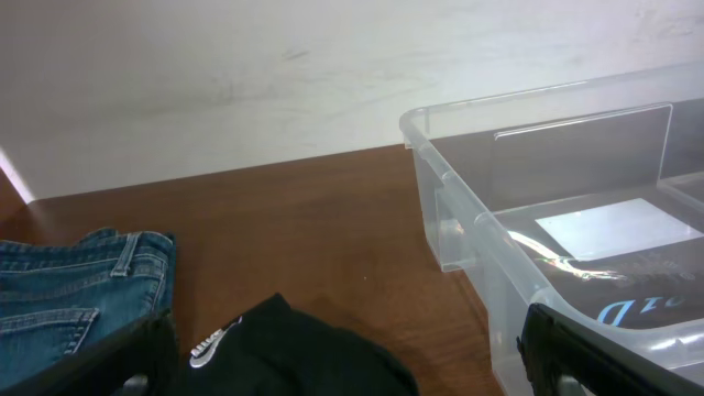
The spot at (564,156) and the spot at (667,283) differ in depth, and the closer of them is the spot at (667,283).
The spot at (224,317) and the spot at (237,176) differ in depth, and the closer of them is the spot at (224,317).
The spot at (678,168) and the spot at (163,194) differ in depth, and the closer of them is the spot at (678,168).
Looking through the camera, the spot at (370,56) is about 56.1 centimeters away.
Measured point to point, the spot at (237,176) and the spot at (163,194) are 12.3 centimeters apart.
